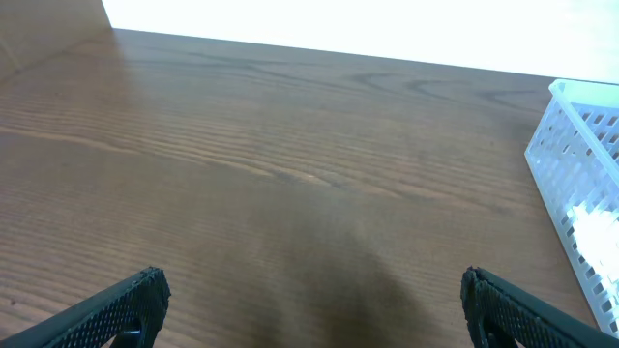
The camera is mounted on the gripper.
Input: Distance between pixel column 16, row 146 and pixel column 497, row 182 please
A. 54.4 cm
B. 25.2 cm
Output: A
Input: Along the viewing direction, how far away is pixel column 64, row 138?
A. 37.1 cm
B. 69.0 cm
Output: A
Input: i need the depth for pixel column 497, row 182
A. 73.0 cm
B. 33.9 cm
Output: B
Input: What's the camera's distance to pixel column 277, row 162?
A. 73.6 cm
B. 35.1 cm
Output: B
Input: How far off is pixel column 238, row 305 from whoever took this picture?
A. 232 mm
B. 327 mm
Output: A
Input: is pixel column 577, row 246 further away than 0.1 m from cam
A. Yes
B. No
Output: A
